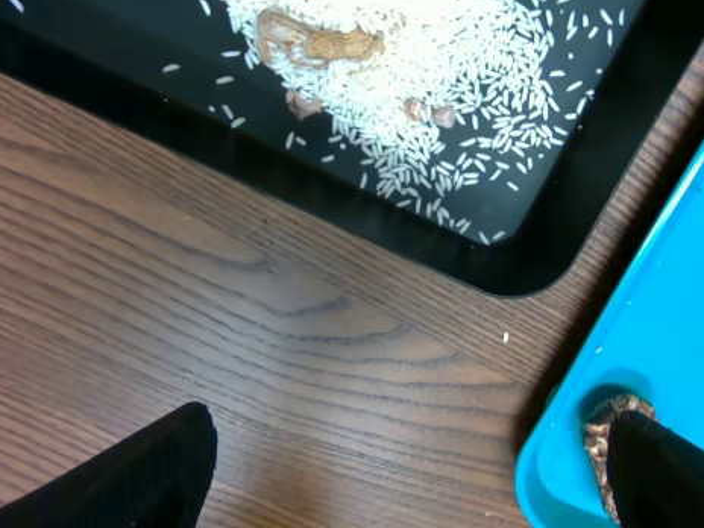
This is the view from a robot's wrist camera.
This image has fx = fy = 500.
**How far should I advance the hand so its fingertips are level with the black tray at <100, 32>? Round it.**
14 centimeters

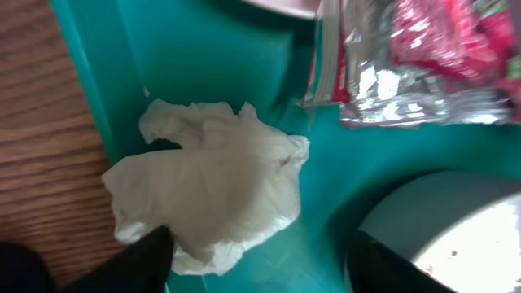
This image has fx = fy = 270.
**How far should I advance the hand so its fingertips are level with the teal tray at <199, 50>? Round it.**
4 centimeters

